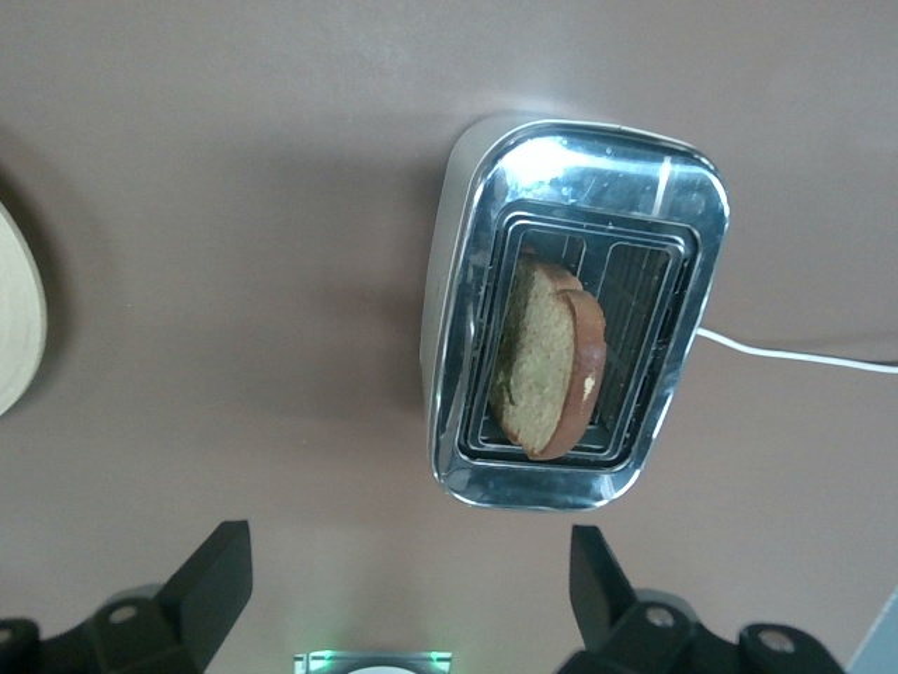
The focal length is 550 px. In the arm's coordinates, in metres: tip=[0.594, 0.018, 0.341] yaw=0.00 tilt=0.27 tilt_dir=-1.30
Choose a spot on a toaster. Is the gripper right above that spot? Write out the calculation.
Toaster: at (619, 204)
Going straight down, the gripper lands at: (406, 262)
Offset right in the image: about 0.116 m
Offset up in the image: about 0.074 m
Image right, in the arm's axes = (cos(yaw), sin(yaw)) = (cos(0.00), sin(0.00)) = (1.000, 0.000)
Image up, in the arm's axes = (-sin(yaw), cos(yaw)) = (0.000, 1.000)
Move = offset right * image right + offset up * image up = 0.116 * (1.000, 0.000) + 0.074 * (0.000, 1.000) = (0.116, 0.074) m
Goal = tip + move = (0.594, 0.018) + (0.116, 0.074) = (0.710, 0.092) m
Length of the move = sqrt(0.116^2 + 0.074^2) = 0.138 m
Lined up (within 0.02 m)? 0.138 >= 0.02, so no
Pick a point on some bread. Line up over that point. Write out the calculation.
Bread: at (550, 361)
Going straight down, the gripper lands at: (406, 262)
Offset right in the image: about 0.076 m
Offset up in the image: about -0.005 m
Image right, in the arm's axes = (cos(yaw), sin(yaw)) = (cos(0.00), sin(0.00)) = (1.000, 0.000)
Image up, in the arm's axes = (-sin(yaw), cos(yaw)) = (0.000, 1.000)
Move = offset right * image right + offset up * image up = 0.076 * (1.000, 0.000) + (-0.005) * (0.000, 1.000) = (0.076, -0.005) m
Goal = tip + move = (0.594, 0.018) + (0.076, -0.005) = (0.670, 0.013) m
Length of the move = sqrt(0.076^2 + (-0.005)^2) = 0.076 m
Lined up before moving (within 0.02 m)? 0.076 >= 0.02, so no
